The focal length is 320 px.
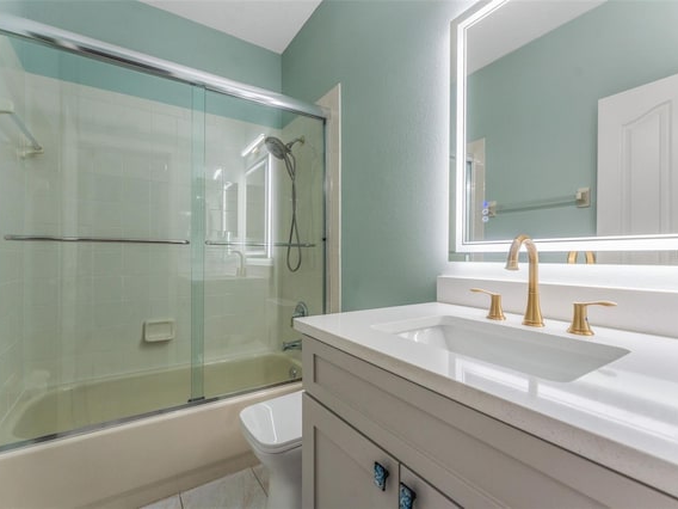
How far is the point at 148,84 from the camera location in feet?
6.00

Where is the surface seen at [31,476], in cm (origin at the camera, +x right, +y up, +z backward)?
(-108, -78, -109)

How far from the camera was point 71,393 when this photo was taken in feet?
5.07

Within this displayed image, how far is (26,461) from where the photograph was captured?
1077 millimetres

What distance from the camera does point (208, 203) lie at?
6.08ft

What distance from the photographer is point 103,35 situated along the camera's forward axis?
1708 millimetres

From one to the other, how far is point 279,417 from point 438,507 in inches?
31.3

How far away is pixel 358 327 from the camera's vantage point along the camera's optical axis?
75 centimetres

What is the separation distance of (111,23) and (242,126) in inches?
34.0

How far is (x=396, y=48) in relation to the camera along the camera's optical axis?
4.34ft

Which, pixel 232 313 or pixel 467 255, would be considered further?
pixel 232 313

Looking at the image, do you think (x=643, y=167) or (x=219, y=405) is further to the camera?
(x=219, y=405)

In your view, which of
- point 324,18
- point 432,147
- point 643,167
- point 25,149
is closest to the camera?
point 643,167

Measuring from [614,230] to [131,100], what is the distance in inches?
89.6

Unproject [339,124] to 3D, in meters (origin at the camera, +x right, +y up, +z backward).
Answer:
(0.00, 0.68, -1.68)

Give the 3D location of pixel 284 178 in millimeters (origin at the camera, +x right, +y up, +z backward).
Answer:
(-344, 474, -1984)

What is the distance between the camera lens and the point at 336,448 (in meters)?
0.70

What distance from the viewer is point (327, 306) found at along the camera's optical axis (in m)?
1.78

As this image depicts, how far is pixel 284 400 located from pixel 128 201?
1454mm

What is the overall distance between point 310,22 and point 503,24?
1.32 m

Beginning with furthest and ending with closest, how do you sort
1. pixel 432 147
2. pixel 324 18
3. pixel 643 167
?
pixel 324 18 → pixel 432 147 → pixel 643 167

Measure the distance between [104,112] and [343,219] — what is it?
1.47 m

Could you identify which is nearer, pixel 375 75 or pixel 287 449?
pixel 287 449
